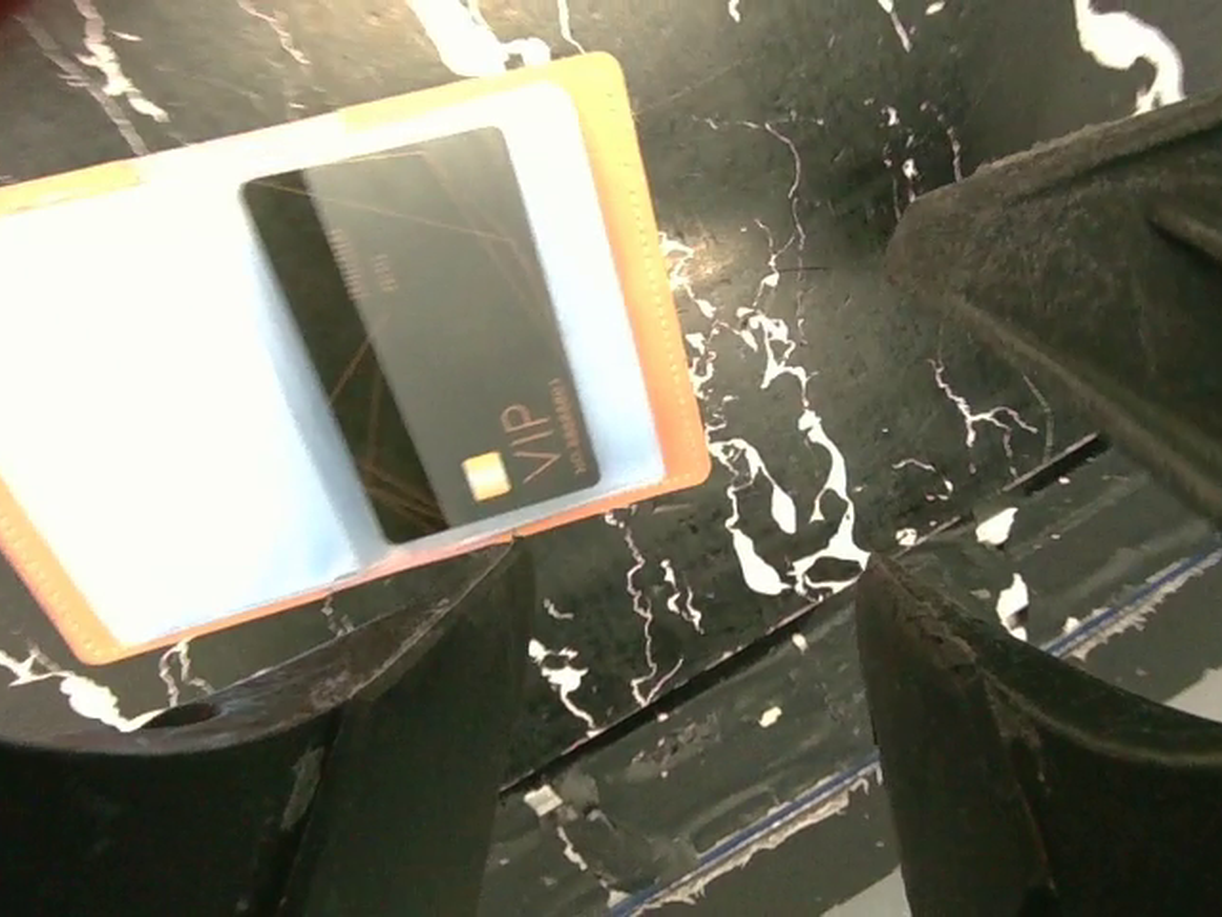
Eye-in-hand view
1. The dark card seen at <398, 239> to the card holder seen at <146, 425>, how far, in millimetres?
Around 69 millimetres.
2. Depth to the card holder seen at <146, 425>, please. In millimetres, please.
Around 179 millimetres.
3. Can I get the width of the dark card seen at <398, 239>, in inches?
Around 2 inches.
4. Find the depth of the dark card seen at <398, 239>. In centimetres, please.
Around 18 centimetres.
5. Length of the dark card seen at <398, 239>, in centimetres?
Around 9 centimetres.
